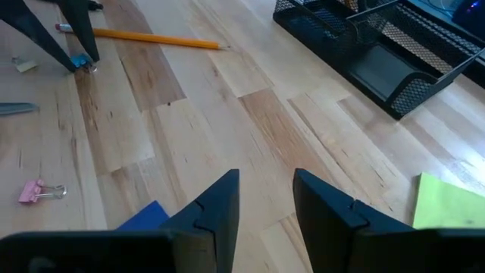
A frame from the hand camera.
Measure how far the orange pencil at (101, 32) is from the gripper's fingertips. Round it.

27 cm

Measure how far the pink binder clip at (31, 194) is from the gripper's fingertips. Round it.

17 cm

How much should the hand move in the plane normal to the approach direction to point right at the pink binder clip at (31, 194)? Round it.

16 cm to the left and 4 cm down

